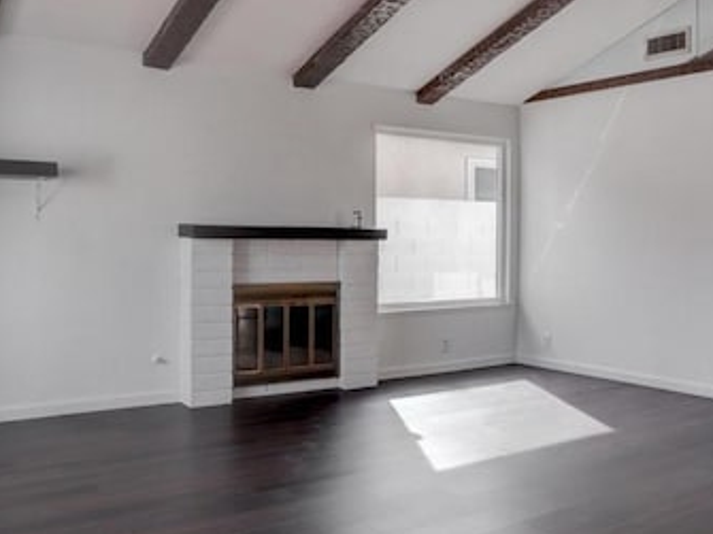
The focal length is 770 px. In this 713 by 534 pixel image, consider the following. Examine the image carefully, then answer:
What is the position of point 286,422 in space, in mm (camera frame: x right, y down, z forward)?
(-452, 1006, 5083)

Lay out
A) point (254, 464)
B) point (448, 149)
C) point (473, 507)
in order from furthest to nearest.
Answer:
point (448, 149)
point (254, 464)
point (473, 507)

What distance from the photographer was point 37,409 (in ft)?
17.0

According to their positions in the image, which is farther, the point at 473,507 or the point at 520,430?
the point at 520,430

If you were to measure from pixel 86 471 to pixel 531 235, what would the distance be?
455 centimetres

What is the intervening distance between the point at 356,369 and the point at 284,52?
2.54 meters

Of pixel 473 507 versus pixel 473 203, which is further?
pixel 473 203

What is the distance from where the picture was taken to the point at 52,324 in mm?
5203

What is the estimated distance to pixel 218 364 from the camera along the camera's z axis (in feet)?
18.4

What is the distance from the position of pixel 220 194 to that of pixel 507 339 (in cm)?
312

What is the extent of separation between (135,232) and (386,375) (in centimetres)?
241

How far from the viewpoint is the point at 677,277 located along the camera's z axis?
19.5 ft

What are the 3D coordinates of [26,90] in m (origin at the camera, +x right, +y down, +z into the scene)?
(-2.17, -1.17, 5.11)

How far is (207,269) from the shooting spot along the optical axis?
219 inches

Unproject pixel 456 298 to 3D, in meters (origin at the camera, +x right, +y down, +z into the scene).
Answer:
(0.92, 0.29, 7.04)

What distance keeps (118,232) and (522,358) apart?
12.8 feet

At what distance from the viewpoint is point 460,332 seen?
276 inches

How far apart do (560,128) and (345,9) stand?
8.61ft

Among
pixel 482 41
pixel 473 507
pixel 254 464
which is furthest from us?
pixel 482 41

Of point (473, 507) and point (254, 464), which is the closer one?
point (473, 507)

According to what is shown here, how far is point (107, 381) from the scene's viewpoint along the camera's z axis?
17.8 ft

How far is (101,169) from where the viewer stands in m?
5.36

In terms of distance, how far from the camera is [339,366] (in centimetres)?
621
